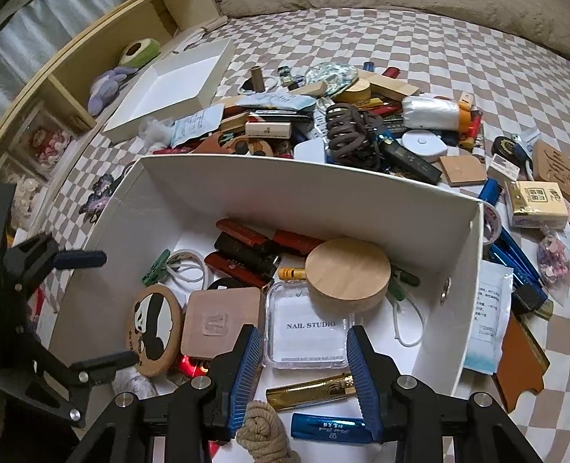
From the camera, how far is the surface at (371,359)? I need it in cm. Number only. 8.2
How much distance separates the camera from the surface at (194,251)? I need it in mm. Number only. 278
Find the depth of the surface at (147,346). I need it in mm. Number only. 216
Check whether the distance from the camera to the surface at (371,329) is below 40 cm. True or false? True
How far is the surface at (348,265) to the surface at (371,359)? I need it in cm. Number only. 11.0
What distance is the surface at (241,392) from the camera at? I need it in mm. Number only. 78
